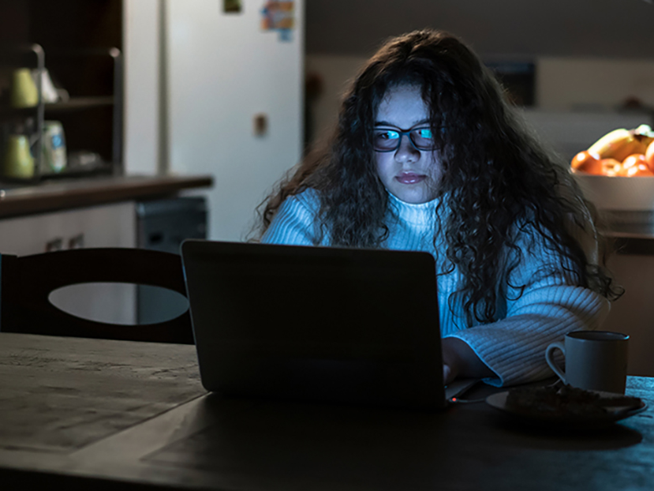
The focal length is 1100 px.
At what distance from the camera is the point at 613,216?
2.33 metres

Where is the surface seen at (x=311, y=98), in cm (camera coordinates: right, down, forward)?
(-8, -76, 570)

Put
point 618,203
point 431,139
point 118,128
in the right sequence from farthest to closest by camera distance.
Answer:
point 118,128 > point 618,203 > point 431,139

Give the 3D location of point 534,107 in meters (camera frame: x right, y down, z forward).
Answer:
(1.01, -0.67, 5.38)

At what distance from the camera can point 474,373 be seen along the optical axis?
1300 mm

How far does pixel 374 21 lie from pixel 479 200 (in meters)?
4.00

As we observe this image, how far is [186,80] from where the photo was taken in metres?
4.48

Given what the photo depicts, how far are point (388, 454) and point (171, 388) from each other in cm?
34

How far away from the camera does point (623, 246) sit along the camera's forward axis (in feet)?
7.06

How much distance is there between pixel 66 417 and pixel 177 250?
274 cm

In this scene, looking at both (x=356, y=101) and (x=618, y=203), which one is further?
(x=618, y=203)

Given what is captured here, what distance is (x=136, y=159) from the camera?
4.27 metres

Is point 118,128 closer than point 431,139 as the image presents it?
No

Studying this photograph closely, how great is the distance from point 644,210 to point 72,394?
4.88 feet

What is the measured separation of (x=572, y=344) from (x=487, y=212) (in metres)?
0.40

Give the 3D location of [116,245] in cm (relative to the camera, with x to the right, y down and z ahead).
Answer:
(-68, 0, 352)

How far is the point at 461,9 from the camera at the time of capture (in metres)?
5.32

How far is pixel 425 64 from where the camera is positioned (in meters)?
1.61

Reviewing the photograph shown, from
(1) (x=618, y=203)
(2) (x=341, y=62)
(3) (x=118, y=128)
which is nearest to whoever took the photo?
(1) (x=618, y=203)

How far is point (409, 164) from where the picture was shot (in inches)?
63.4

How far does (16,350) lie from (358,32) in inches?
169

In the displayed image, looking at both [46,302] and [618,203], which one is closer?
[46,302]

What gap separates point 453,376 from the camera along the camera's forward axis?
1.26 meters
